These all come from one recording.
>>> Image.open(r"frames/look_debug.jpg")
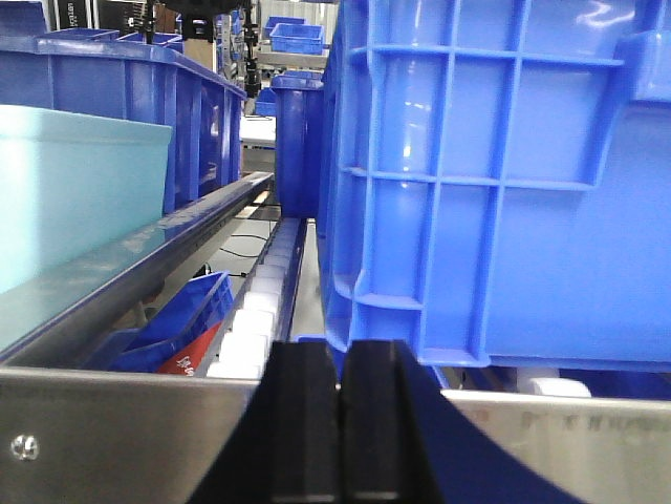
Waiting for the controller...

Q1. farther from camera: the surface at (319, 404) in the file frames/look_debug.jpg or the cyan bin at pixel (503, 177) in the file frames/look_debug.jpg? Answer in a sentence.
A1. The cyan bin at pixel (503, 177) in the file frames/look_debug.jpg is the more distant one.

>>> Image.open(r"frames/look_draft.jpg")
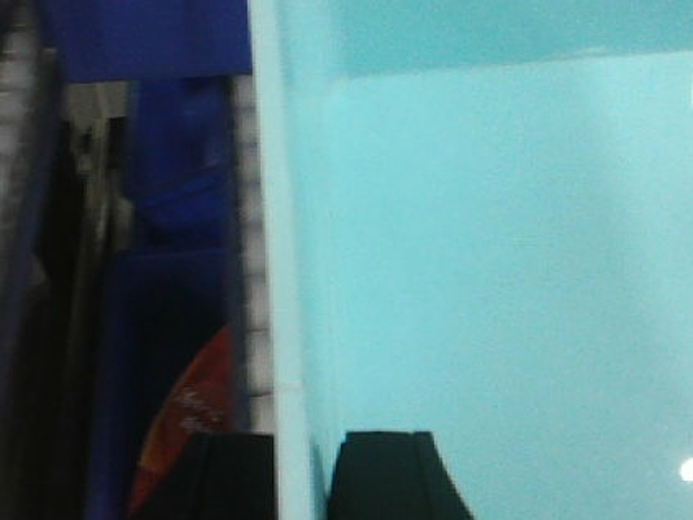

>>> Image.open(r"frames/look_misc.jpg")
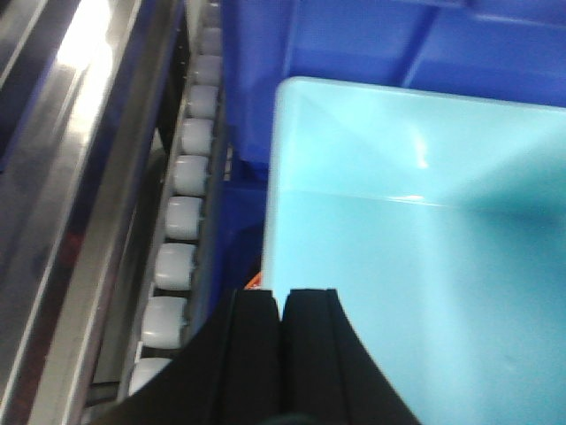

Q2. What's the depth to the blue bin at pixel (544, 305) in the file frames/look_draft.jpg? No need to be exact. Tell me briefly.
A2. Depth: 0.21 m.

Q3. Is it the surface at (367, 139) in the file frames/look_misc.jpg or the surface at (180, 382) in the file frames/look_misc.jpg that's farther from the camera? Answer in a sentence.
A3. I'd go with the surface at (367, 139) in the file frames/look_misc.jpg.

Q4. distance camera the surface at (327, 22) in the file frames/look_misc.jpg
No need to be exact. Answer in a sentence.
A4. The depth is 0.22 m.

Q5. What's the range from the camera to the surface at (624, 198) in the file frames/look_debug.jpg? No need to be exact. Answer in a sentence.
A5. Its depth is about 0.24 m.

